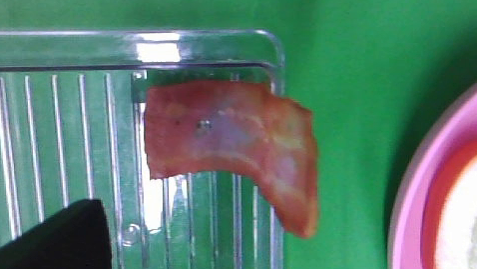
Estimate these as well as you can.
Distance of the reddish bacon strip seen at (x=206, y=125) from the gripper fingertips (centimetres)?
12

